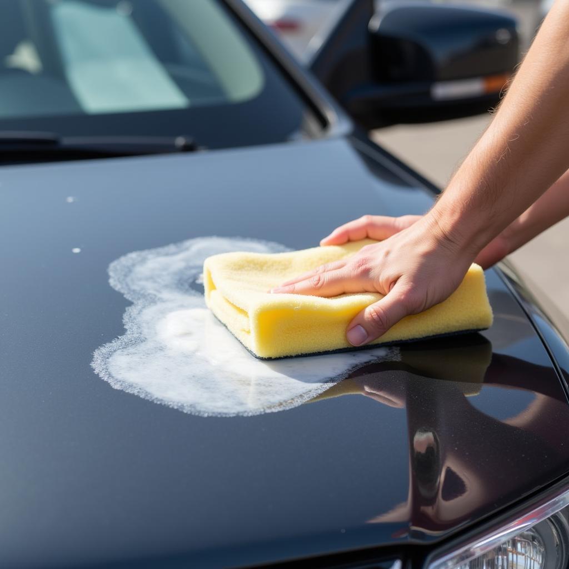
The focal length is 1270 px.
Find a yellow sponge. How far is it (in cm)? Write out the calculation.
Location: (317, 312)
Edges: (206, 297), (490, 317)
Span in pixels = √((490 - 206)² + (317 - 297)²) = 285 px
True span ≈ 23.0 cm
Depth = focal length × true span / span in pixels = 1270 × 23.0 / 285 = 102.5 cm
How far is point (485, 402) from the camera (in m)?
0.942
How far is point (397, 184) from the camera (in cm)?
125.5
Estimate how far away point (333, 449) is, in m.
0.872
